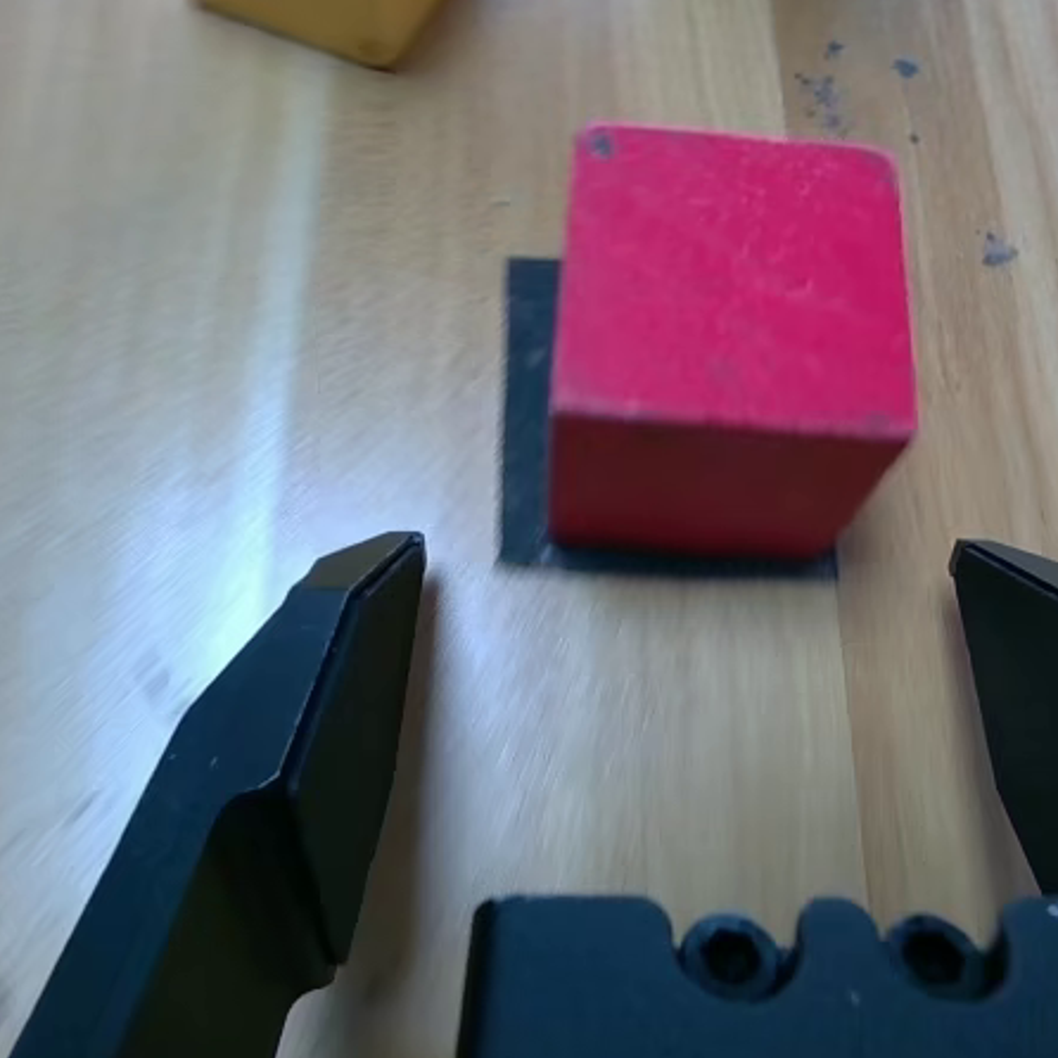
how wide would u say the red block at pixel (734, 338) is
41 mm.
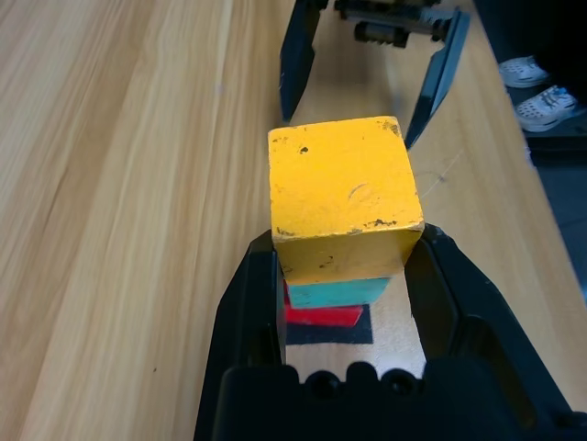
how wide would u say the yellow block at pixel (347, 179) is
41 mm.
